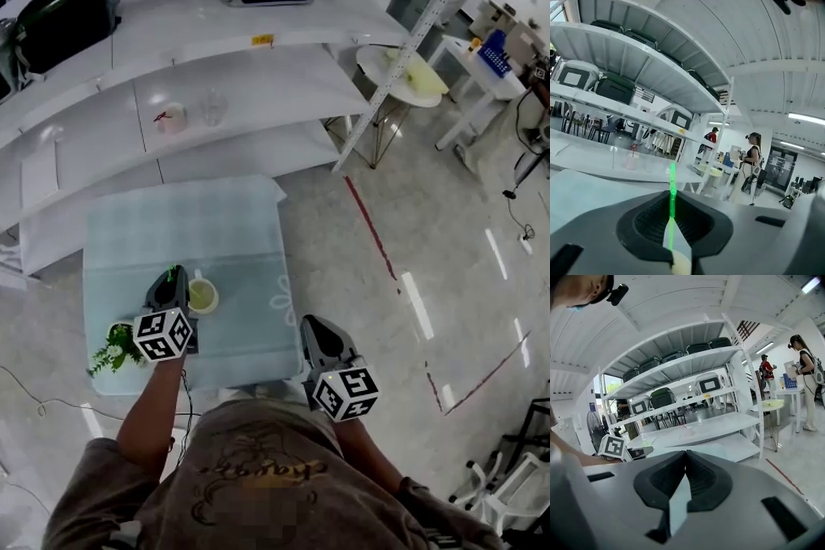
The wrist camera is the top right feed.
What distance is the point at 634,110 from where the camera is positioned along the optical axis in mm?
471

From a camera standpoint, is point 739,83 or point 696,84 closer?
point 696,84

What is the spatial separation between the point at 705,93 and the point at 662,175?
82.4 centimetres

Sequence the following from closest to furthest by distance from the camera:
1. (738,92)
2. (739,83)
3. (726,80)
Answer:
(726,80), (739,83), (738,92)

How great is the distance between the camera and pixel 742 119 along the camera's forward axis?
3901mm

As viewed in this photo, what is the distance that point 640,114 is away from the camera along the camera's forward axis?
0.499m

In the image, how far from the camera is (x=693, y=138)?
2.720 feet

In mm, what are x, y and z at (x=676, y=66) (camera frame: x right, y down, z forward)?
(-63, -520, 600)

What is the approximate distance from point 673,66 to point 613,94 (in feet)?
1.574

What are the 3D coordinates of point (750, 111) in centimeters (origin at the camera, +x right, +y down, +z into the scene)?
(251.4, -100.1, 339.3)

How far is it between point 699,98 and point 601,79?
0.914 m

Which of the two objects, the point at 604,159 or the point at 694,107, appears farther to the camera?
the point at 694,107

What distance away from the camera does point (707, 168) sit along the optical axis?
1.111 meters

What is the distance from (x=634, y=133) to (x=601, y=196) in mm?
5226

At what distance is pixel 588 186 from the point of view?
213 millimetres

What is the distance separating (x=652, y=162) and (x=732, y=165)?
1951 mm

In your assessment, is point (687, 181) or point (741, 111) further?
point (741, 111)

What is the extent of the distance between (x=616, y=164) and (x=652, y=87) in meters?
0.922

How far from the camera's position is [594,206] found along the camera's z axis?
0.533 ft

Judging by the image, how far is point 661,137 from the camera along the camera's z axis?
140.90 inches

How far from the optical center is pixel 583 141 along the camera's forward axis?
1.796 ft

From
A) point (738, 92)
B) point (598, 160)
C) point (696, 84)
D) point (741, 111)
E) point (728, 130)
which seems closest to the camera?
point (598, 160)

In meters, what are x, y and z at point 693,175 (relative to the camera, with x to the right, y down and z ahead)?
(0.084, 0.455, 1.086)
